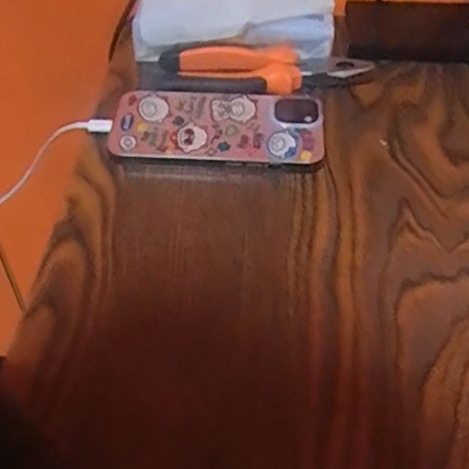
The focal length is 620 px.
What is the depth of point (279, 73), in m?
0.432
